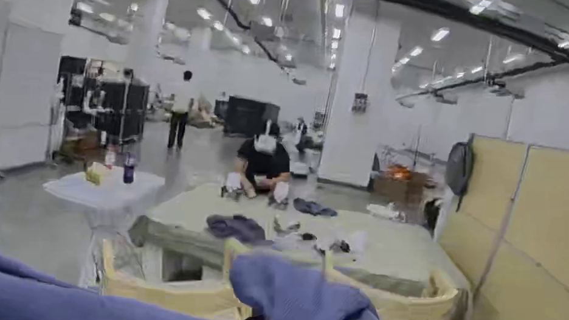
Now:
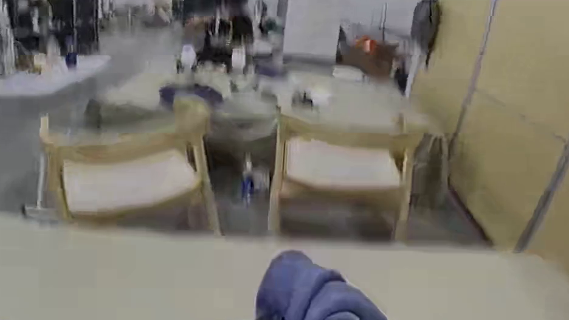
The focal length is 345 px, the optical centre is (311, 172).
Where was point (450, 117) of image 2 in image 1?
[477, 265]
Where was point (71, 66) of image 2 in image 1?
[126, 180]
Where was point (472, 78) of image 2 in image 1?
[500, 228]
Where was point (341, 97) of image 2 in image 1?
[376, 241]
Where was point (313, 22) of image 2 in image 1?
[350, 148]
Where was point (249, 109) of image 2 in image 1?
[290, 250]
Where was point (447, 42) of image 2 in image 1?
[478, 189]
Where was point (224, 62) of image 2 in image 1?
[267, 194]
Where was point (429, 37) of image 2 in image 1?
[462, 182]
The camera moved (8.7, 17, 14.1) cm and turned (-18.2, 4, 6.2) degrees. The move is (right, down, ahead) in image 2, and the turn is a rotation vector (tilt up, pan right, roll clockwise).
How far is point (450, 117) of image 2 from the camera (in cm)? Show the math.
Match in image 1: (477, 265)
Lens distortion: too large to triangulate
Depth by eye ≈ 229.9 cm
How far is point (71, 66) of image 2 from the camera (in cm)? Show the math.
Match in image 1: (126, 180)
Lens distortion: too large to triangulate
Depth by eye ≈ 140.8 cm
